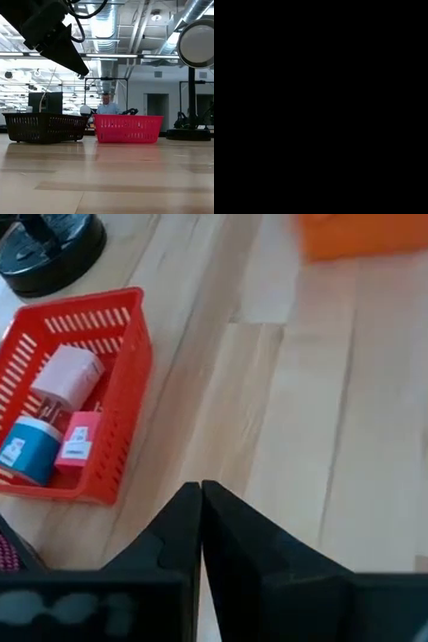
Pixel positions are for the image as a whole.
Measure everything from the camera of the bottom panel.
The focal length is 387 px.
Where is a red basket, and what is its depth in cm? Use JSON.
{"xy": [52, 405], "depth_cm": 28.9}
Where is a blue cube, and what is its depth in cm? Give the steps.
Pixel: (29, 447)
Opposite edges: (19, 475), (44, 422)
Size in pixels = sqrt((44 - 19)^2 + (475 - 422)^2) = 59 px
True size ≈ 4.0 cm
Depth = focal length * true size / size in pixels = 387 * 4.0 / 59 = 26.2 cm
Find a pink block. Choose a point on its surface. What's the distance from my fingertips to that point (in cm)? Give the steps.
Where the fingertips would meet: at (203, 499), depth ≈ 11.0 cm
Pink block: at (68, 378), depth ≈ 28.8 cm
Ahead = object depth - fingertip depth = 28.8 - 11.0 = 17.8 cm
Right of the fingertips ≈ -8.5 cm
Down from the fingertips ≈ -5.9 cm
Distance = sqrt(ahead^2 + right^2 + down^2) = sqrt(17.8^2 + (-8.5)^2 + (-5.9)^2) = 20.6 cm
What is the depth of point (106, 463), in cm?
23.7
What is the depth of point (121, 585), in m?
0.034
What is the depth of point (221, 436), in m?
0.253
